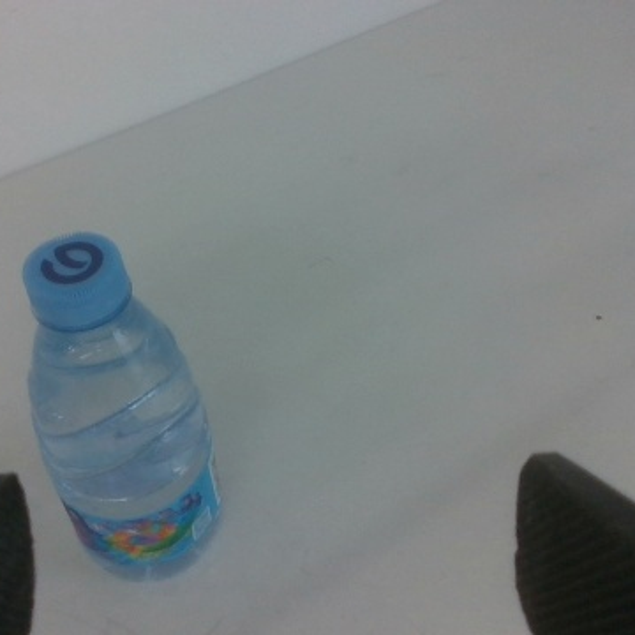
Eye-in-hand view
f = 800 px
**Question:** Splitting the image down the middle, would the right piece hold more or less of the bottle near (124, 440) than the left piece?
**Answer:** less

**Question:** If the image is read out row by row starting from the top, is the ribbed blue cap near (76, 281) reached before the bottle near (124, 440)?
**Answer:** yes

